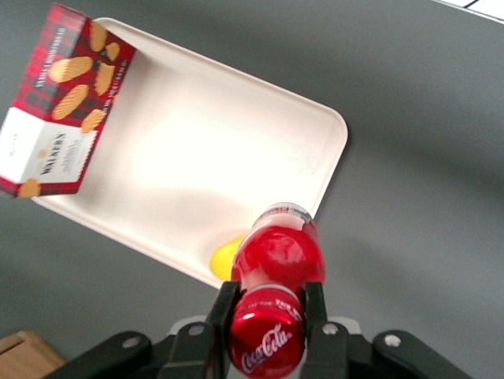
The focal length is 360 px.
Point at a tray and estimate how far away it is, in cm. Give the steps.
Position in the image: (205, 144)
Edges: (150, 256), (227, 67)
Size in the image = sqrt((227 - 150)^2 + (256 - 67)^2) = 204 px
Actual size ≈ 27.4 cm
Depth = focal length * actual size / size in the image = 360 * 27.4 / 204 = 48.4 cm
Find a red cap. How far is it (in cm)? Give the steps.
Position in the image: (268, 326)
Edges: (231, 333), (303, 333)
Size in the image = 303 - 231 = 72 px
Actual size ≈ 2.4 cm
Depth = focal length * actual size / size in the image = 360 * 2.4 / 72 = 12.0 cm
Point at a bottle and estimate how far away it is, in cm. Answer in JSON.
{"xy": [278, 257], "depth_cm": 16.7}
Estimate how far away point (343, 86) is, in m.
0.463
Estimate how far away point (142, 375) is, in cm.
8.1
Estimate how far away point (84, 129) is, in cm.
45.9
